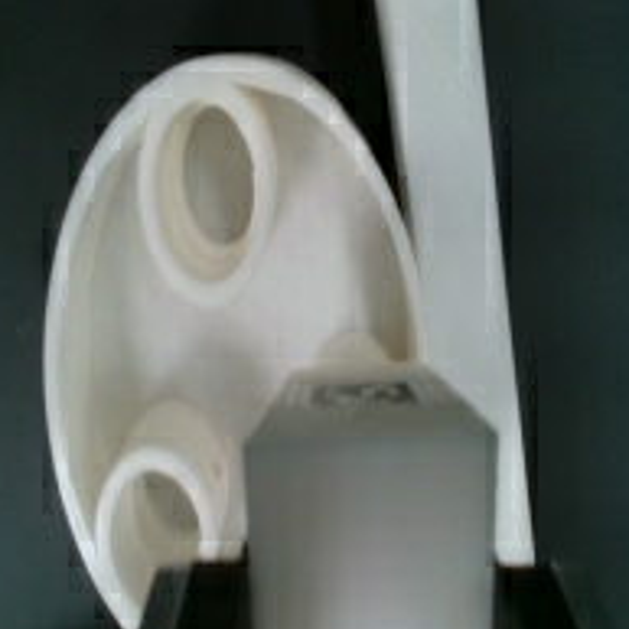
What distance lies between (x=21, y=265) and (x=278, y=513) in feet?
0.413

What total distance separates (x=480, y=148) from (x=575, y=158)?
1.86 inches

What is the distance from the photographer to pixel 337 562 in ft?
0.248

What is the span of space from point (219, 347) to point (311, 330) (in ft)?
0.093

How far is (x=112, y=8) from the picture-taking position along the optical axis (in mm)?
153

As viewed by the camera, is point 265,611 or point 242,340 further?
point 242,340

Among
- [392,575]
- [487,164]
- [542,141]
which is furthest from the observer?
[542,141]

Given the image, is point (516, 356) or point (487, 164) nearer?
point (487, 164)

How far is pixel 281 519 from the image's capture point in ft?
0.249

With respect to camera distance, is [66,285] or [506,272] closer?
[66,285]

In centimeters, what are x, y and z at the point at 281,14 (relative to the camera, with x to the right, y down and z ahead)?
(-0.9, -4.9, 15.1)

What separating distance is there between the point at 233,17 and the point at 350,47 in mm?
34

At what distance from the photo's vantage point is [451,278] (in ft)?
0.431

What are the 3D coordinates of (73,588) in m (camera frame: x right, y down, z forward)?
(-0.083, 0.053, 0.181)

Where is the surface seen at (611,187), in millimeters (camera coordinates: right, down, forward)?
(91, -22, 155)

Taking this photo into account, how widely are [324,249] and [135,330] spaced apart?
59 millimetres

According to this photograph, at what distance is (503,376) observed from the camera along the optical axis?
134 mm

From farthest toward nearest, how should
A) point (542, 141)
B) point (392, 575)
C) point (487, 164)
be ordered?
point (542, 141) → point (487, 164) → point (392, 575)

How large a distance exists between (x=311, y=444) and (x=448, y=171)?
0.070 metres

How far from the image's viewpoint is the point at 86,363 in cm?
15.2

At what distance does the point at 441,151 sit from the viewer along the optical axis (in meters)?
0.127

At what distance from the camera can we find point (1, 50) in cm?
15.5

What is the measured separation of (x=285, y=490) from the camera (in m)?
0.075
